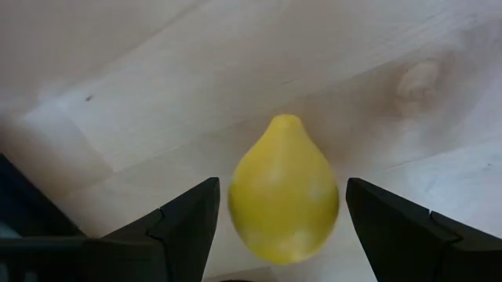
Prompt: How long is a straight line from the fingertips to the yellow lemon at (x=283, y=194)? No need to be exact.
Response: 1 in

